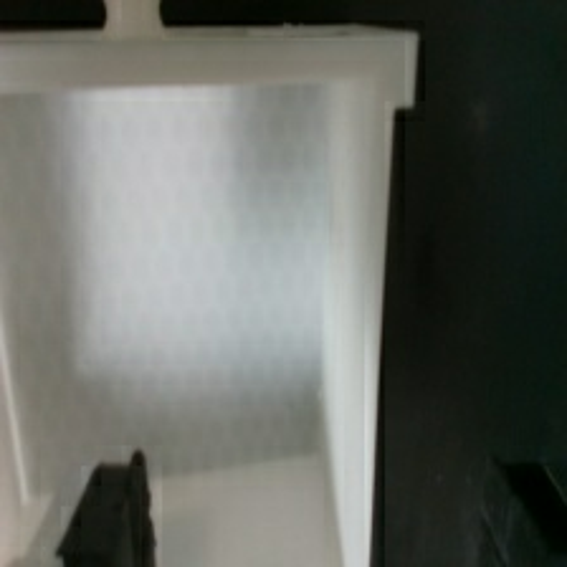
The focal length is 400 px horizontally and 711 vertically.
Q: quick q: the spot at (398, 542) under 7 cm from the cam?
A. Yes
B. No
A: B
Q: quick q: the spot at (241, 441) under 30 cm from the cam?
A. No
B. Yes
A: B
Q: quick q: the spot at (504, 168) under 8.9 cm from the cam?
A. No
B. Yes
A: A
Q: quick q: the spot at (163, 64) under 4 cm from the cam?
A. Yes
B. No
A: B
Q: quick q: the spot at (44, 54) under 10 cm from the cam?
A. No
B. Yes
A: B
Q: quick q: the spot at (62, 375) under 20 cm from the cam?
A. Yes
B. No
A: A
